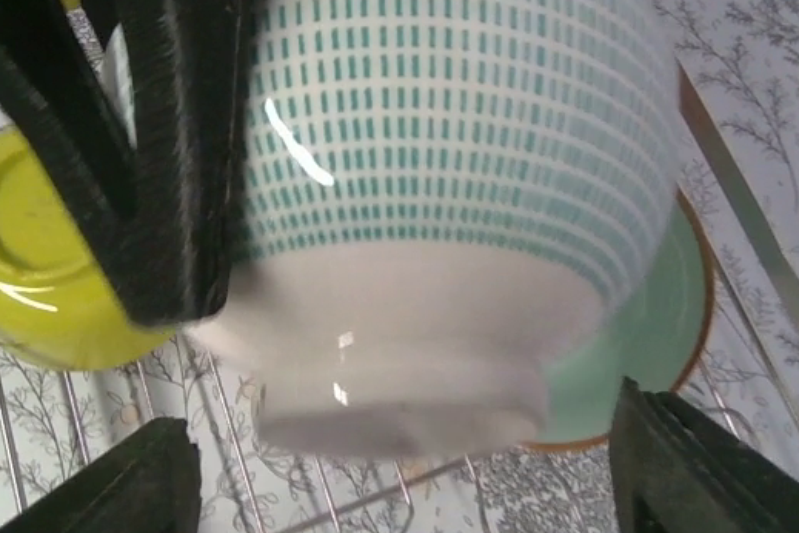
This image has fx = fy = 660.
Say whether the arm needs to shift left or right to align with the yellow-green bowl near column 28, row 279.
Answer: left
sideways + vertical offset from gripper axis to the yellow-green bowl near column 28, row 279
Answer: Left: 13.6 cm, down: 5.2 cm
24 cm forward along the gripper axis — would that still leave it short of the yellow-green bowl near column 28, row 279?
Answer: No
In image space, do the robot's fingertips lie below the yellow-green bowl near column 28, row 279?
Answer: Yes
